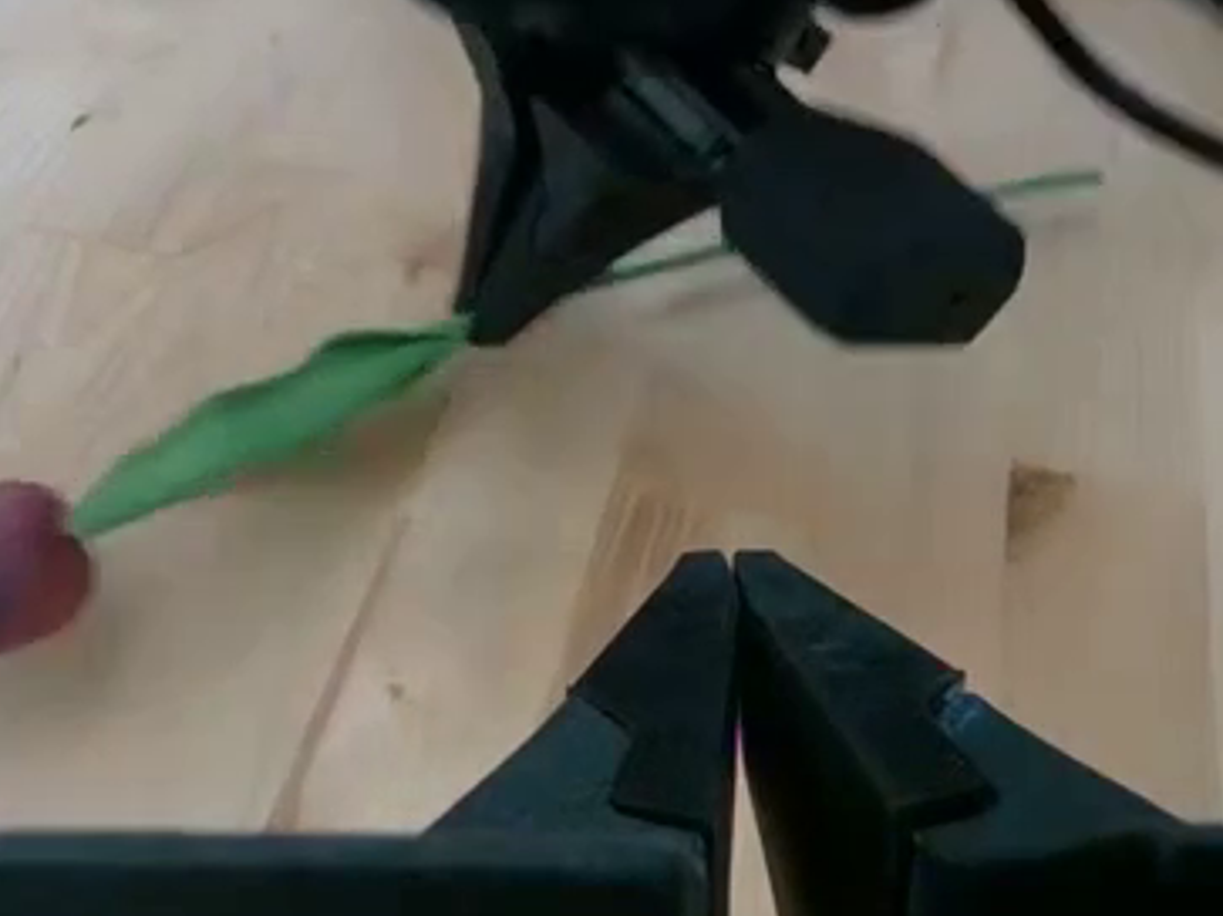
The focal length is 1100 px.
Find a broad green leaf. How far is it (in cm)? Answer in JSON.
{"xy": [264, 419], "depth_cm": 24.7}
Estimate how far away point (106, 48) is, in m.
0.370
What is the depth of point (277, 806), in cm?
22.3
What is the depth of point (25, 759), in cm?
22.8
